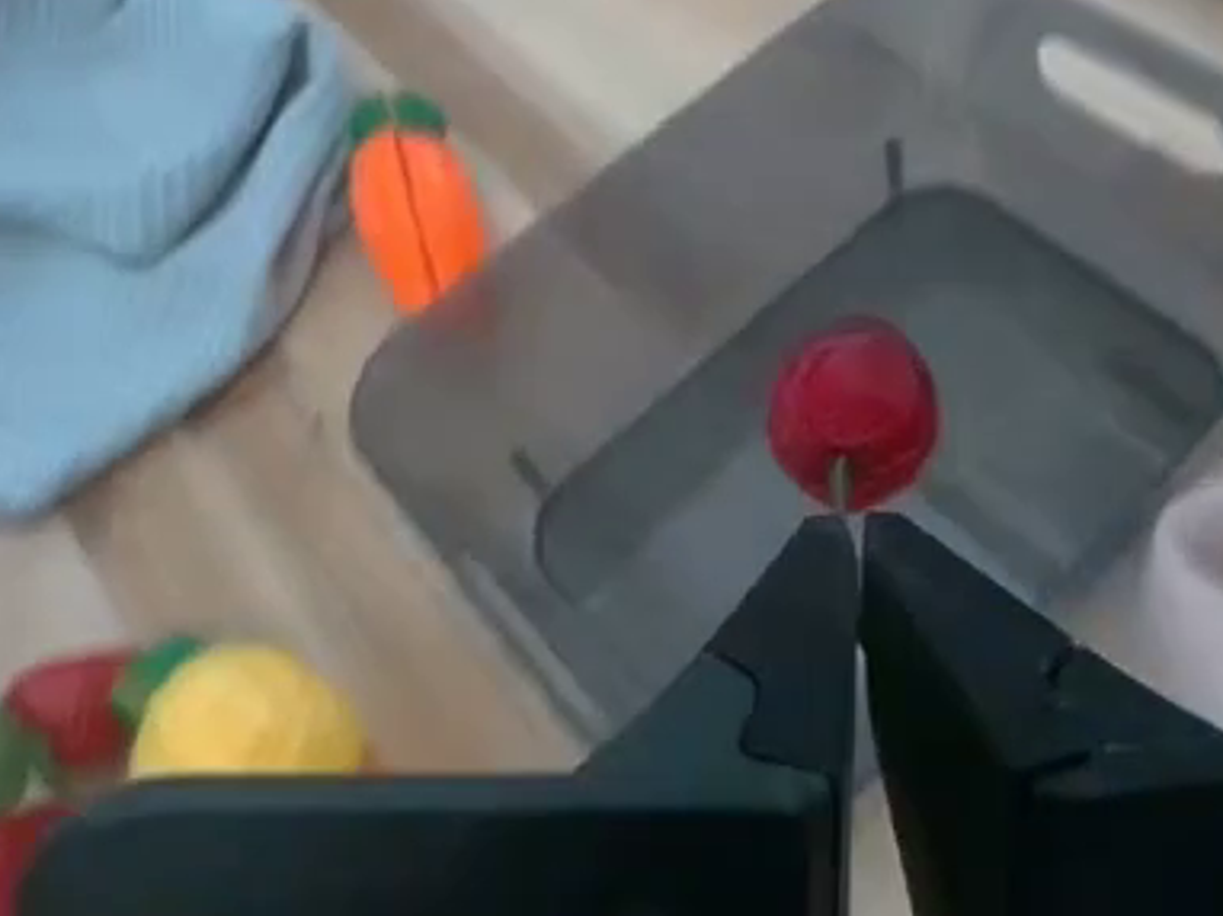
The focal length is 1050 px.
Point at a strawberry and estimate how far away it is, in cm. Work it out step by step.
Location: (36, 735)
Edge pixels: (14, 680), (52, 788)
Span in pixels = sqrt((52 - 14)^2 + (788 - 680)^2) = 114 px
Actual span ≈ 2.9 cm
Depth = focal length * actual span / span in pixels = 1050 * 2.9 / 114 = 26.7 cm
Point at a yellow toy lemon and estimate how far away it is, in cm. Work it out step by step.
Location: (251, 715)
Edge pixels: (144, 711), (349, 708)
Span in pixels = sqrt((349 - 144)^2 + (711 - 708)^2) = 205 px
Actual span ≈ 4.7 cm
Depth = focal length * actual span / span in pixels = 1050 * 4.7 / 205 = 24.1 cm
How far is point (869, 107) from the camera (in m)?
0.30
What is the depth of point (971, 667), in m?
0.07
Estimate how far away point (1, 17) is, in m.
0.43
